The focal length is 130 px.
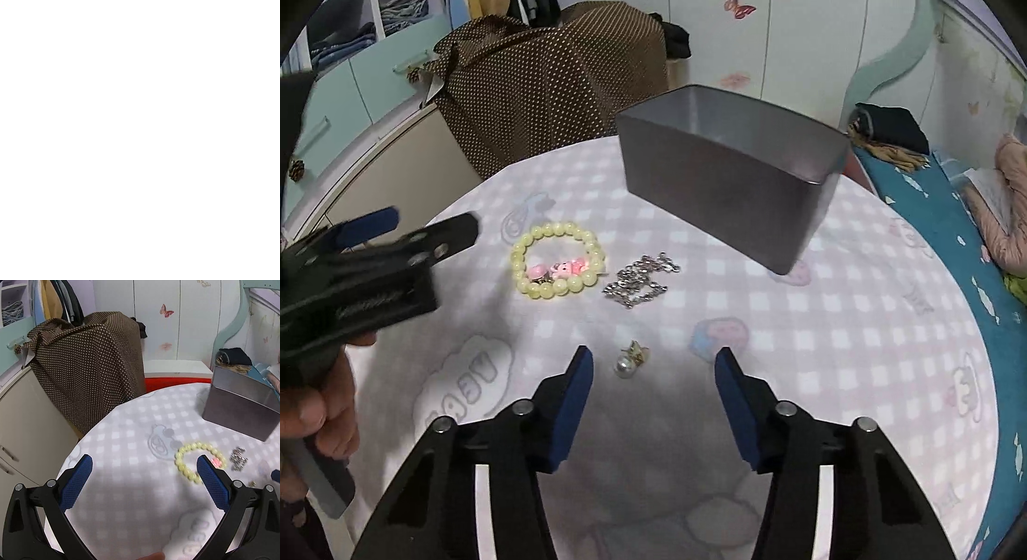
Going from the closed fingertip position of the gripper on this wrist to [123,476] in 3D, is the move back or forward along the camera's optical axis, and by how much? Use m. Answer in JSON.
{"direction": "forward", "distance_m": 0.027}

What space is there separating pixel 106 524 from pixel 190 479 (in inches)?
4.60

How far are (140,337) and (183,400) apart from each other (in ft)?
2.339

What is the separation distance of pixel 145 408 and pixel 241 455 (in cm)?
18.6

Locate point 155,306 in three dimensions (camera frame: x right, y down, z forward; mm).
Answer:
(122, -973, 824)

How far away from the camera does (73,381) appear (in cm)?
56.8

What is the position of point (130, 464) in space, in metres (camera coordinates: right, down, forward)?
(-0.012, 0.059, 0.169)

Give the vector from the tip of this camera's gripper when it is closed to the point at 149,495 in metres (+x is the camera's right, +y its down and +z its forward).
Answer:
(0.005, 0.055, 0.007)

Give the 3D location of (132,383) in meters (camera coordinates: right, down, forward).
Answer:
(-0.037, -0.173, 0.617)

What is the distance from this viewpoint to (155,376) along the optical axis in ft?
3.319

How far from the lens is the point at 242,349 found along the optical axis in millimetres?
861

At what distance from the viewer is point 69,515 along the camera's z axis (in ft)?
0.386

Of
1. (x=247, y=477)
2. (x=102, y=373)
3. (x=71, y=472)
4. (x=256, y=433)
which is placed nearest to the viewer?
(x=71, y=472)

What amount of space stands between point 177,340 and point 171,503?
1.285m

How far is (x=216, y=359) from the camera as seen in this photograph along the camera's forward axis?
1051 millimetres

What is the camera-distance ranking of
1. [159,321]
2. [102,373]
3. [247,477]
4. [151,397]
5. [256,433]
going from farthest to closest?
1. [159,321]
2. [102,373]
3. [151,397]
4. [256,433]
5. [247,477]

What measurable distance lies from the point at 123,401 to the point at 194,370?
29.19 inches

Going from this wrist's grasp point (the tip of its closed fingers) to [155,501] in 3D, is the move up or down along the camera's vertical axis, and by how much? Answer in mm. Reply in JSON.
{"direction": "down", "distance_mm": 61}

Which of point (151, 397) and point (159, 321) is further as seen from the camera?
point (159, 321)

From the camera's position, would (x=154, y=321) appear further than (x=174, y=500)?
Yes

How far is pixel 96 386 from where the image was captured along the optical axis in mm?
555

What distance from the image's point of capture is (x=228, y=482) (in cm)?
6.4

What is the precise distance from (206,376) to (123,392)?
781mm

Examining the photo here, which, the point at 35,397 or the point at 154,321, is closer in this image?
the point at 35,397

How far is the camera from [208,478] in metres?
0.084

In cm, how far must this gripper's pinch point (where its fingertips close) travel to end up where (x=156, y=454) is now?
5.0

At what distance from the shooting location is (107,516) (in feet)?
0.397
